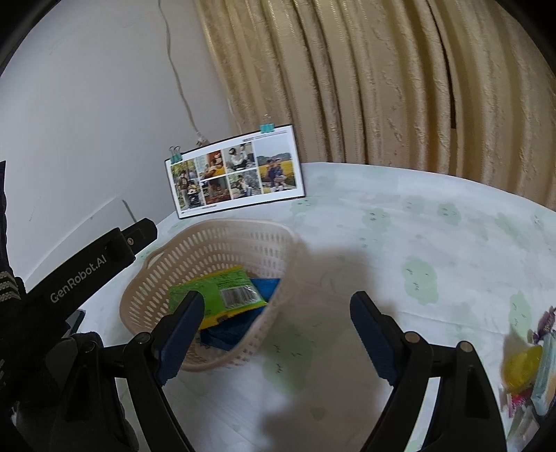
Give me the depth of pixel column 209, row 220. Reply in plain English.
From the lens, pixel column 209, row 220 is about 25.9 centimetres away.
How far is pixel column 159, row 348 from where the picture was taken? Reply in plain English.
From the lens, pixel column 159, row 348 is about 6.3 centimetres away.
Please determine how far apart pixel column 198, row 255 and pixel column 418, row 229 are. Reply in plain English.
Pixel column 198, row 255 and pixel column 418, row 229 are 30.8 centimetres apart.
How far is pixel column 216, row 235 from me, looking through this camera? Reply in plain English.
Pixel column 216, row 235 has a depth from the camera of 26.3 centimetres.
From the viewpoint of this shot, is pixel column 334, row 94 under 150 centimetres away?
Yes
